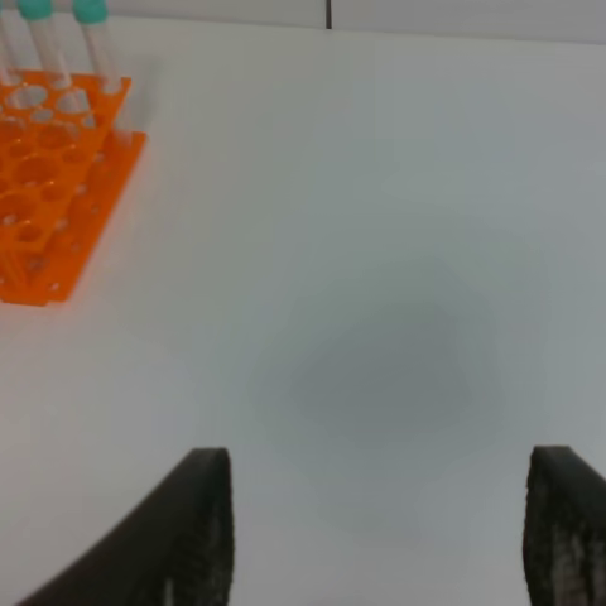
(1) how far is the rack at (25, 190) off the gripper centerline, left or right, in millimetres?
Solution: 182 left
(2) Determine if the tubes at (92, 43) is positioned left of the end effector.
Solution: yes
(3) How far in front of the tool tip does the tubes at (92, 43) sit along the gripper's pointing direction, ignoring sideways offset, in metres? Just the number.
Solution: 0.410
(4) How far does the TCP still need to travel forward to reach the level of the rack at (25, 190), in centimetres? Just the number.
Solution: 34.3
